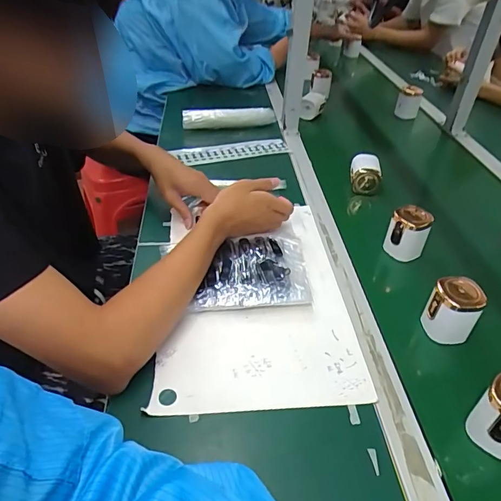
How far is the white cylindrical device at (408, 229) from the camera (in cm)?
66.7
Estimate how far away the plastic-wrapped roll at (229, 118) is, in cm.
102.1
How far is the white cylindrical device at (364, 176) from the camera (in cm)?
83.3
